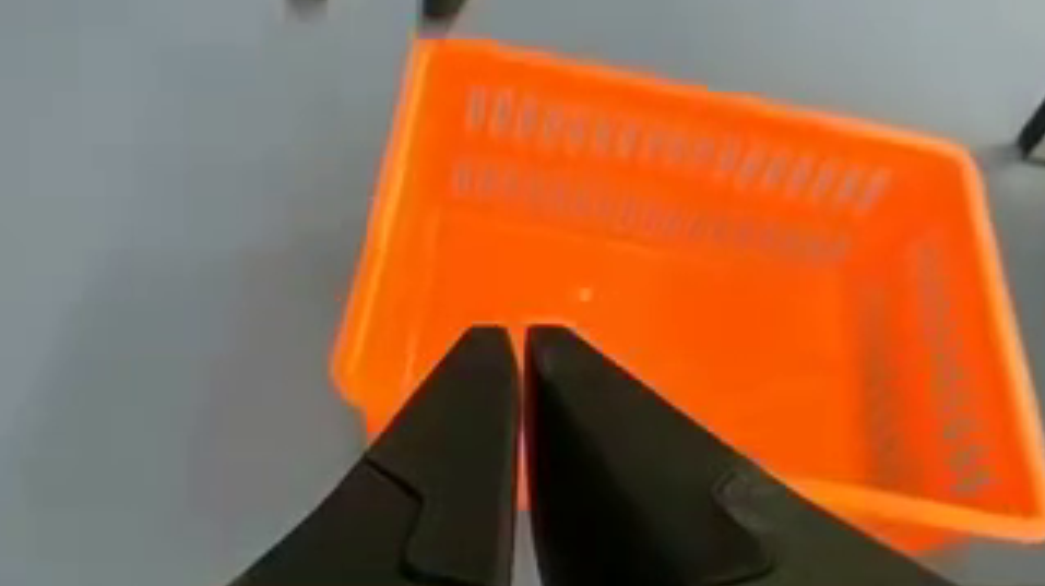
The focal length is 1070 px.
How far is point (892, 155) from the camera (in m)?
0.288
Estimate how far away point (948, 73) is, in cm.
39.6
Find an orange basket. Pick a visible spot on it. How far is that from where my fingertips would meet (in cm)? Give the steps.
Where the fingertips would meet: pixel (540, 391), depth ≈ 10.9 cm
Orange basket: pixel (748, 237), depth ≈ 31.4 cm
Ahead = object depth − fingertip depth = 31.4 − 10.9 = 20.5 cm
Right of the fingertips ≈ 8.1 cm
Down from the fingertips ≈ -1.0 cm
Distance = √(ahead² + right² + down²) = √(20.5² + 8.1² + (-1.0)²) = 22.1 cm
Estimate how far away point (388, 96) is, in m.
0.345
